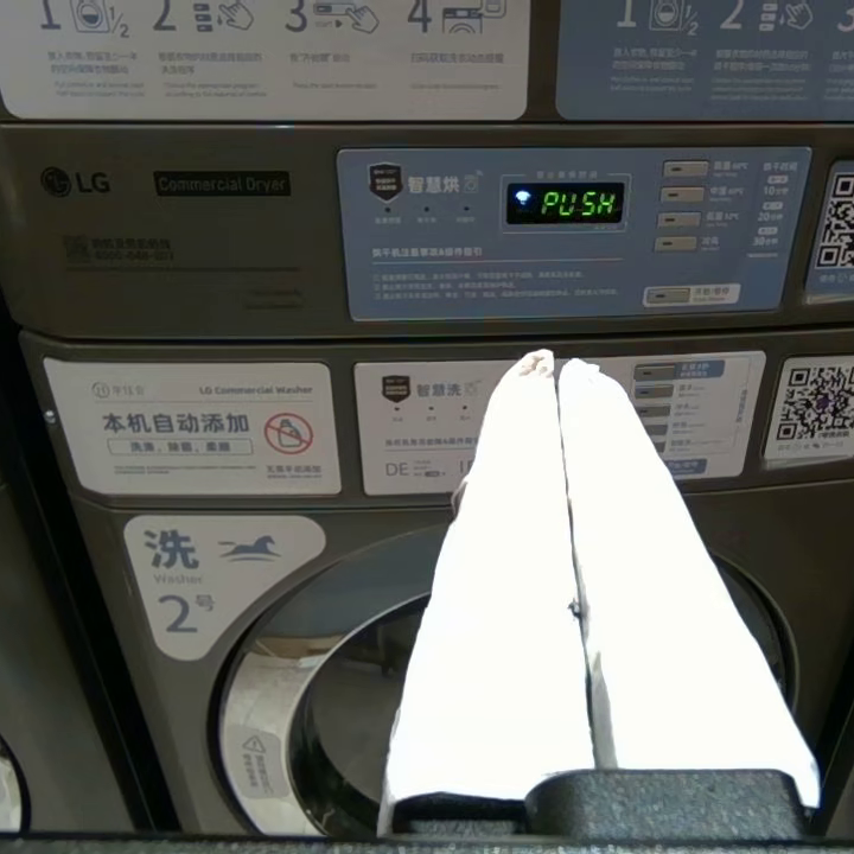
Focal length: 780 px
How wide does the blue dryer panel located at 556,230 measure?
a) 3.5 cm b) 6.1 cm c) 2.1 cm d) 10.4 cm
d) 10.4 cm

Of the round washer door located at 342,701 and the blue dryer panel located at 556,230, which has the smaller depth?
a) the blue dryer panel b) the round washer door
a) the blue dryer panel

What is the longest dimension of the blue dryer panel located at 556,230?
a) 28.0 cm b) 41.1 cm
a) 28.0 cm

